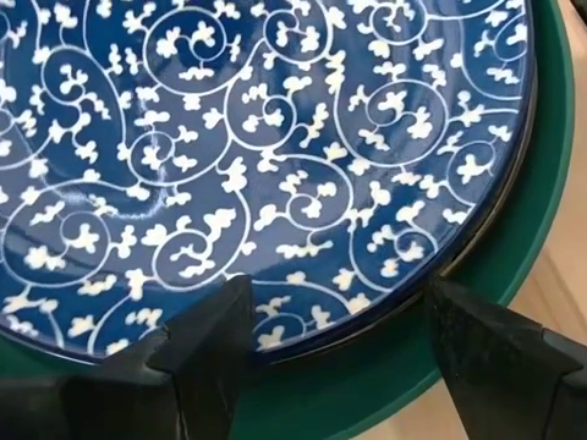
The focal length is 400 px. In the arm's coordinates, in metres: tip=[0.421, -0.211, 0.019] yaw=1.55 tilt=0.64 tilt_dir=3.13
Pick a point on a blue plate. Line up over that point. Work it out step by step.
Blue plate: pixel (312, 325)
Going straight down, the gripper lands at: (339, 292)
Gap right in the picture ≈ -0.008 m
Gap up in the picture ≈ -0.009 m
Picture right, in the arm's axes = (cos(yaw), sin(yaw)) = (cos(1.55), sin(1.55)) = (0.021, 1.000)
Picture up, in the arm's axes = (-sin(yaw), cos(yaw)) = (-1.000, 0.021)
Move = gap right × picture right + gap up × picture up = -0.008 × (0.021, 1.000) + (-0.009) × (-1.000, 0.021) = (0.009, -0.008) m
Goal = tip + move = (0.421, -0.211) + (0.009, -0.008) = (0.430, -0.219) m
Distance to move = √(0.009² + (-0.008)²) = 0.012 m
Lined up to begin with (within 0.02 m)? 0.012 < 0.02, so yes
